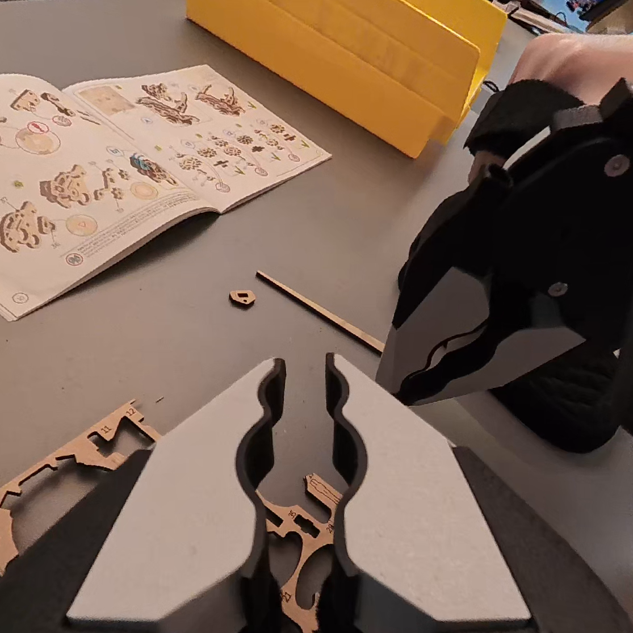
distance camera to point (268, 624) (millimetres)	153
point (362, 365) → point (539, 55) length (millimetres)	159
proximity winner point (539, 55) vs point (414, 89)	point (539, 55)
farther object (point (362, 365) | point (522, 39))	point (522, 39)
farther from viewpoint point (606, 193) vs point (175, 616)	point (606, 193)
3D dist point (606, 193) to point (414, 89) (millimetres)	358
